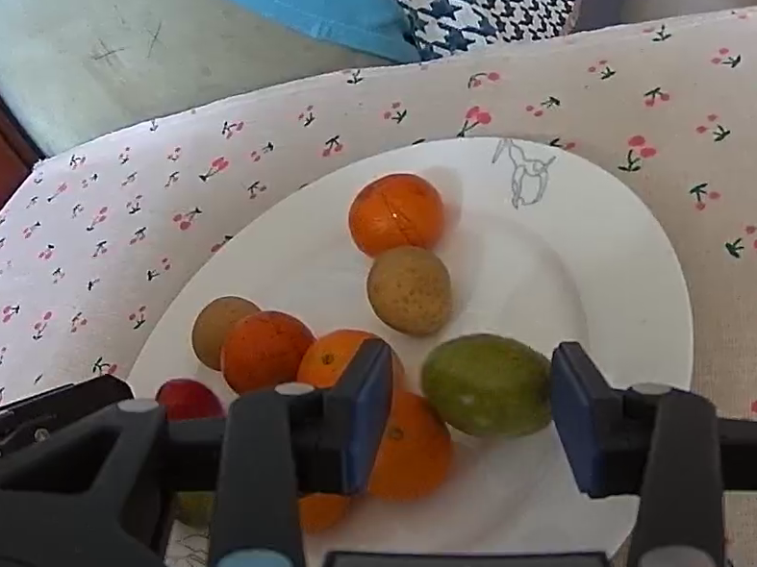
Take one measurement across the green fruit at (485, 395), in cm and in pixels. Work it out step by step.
Actual span ~ 2.1 cm
Endpoints: (485, 333), (485, 436)
Span in pixels = 436 - 333 = 103 px
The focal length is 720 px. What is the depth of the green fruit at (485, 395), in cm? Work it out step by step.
Distance from the camera = focal length * actual span / span in pixels = 720 * 2.1 / 103 = 14.7 cm
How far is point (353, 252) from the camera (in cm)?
26.4
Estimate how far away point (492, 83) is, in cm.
31.6
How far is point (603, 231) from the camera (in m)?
0.215
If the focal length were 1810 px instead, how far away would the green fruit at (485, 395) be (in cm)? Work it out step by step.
Distance from the camera = focal length * actual span / span in pixels = 1810 * 2.1 / 103 = 36.9 cm
